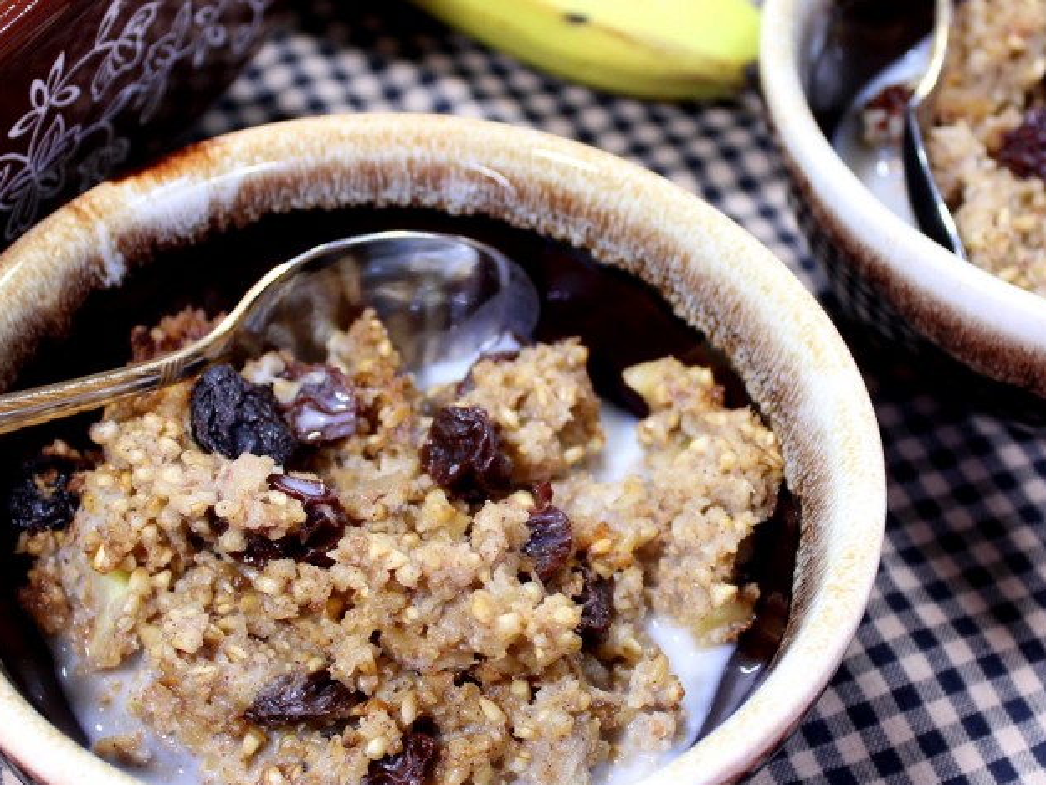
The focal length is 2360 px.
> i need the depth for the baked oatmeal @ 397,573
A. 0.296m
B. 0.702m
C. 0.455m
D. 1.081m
A
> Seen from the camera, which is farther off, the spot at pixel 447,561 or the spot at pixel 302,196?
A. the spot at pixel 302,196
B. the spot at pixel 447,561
A
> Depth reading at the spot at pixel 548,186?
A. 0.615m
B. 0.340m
B
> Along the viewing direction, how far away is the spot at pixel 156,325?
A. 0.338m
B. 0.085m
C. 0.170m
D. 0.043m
A
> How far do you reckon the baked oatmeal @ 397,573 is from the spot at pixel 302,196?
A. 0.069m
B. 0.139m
A
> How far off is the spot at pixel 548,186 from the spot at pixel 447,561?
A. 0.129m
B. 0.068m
B
